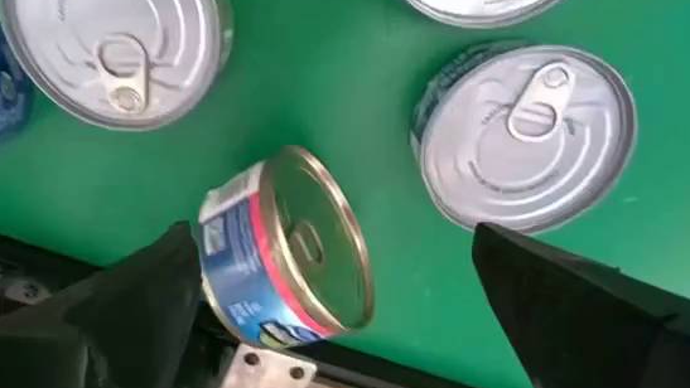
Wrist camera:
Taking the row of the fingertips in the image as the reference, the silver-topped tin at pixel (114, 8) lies above it.
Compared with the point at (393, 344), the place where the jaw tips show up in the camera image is higher.
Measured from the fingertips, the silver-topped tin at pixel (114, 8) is 12.0 centimeters away.
